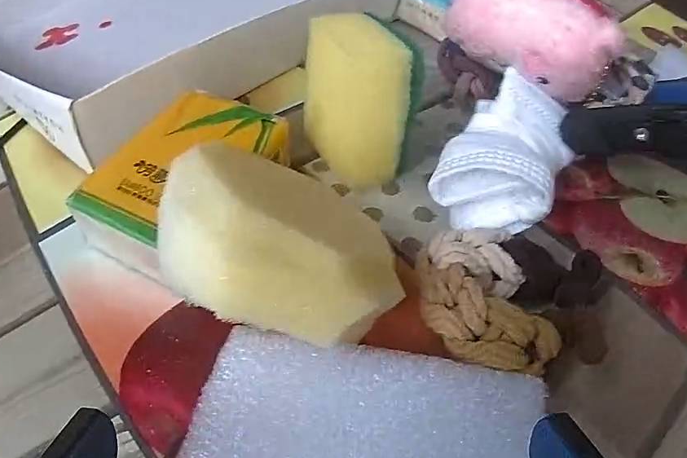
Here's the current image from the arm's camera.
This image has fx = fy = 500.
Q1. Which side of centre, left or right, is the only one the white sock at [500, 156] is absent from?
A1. Left

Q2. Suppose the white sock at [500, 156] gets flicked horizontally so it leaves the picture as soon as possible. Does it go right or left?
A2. Right

